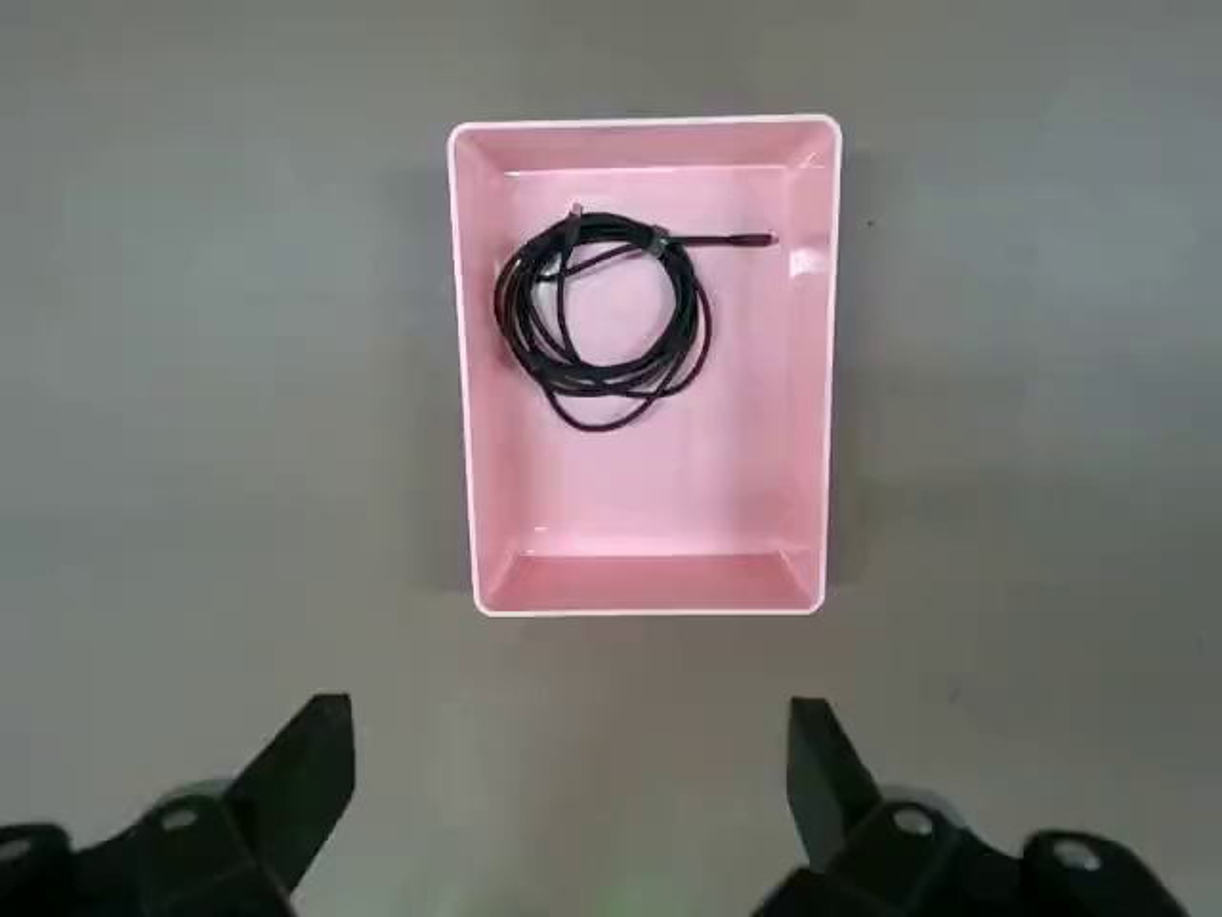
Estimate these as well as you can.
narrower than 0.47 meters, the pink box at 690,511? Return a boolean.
True
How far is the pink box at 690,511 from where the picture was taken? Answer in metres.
0.599 meters.
